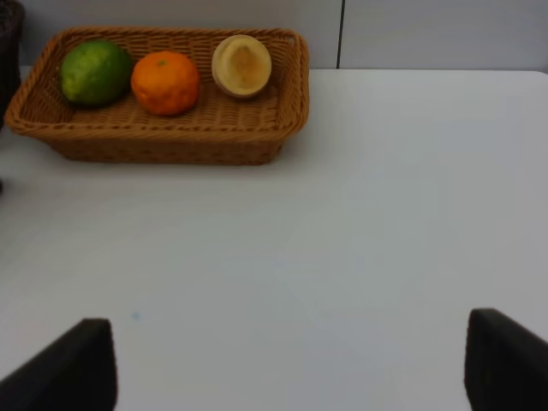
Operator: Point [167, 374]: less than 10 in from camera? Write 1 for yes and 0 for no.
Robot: 0
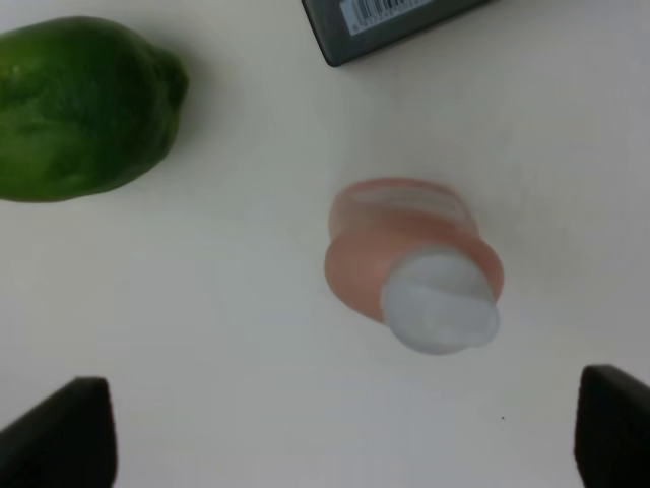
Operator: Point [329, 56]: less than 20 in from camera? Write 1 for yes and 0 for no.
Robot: 1
